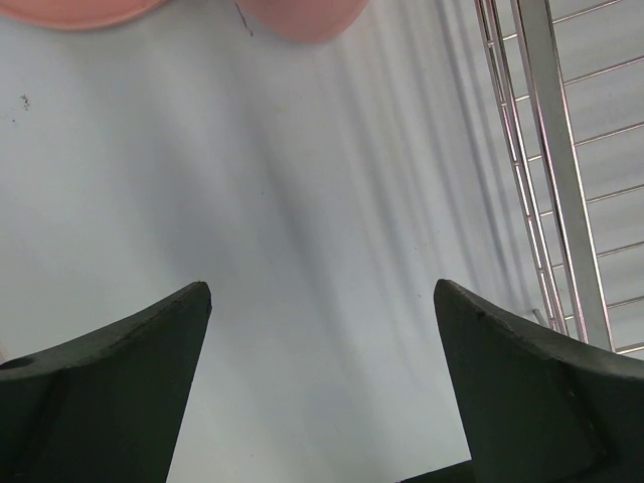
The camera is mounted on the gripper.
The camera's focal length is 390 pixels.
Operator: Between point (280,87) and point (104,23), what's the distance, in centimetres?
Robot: 9.9 cm
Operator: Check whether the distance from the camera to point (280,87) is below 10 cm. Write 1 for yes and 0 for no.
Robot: 0
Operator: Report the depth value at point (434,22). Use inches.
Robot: 8.2 in
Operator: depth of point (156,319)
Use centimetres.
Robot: 10.5 cm
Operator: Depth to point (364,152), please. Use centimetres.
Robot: 22.7 cm
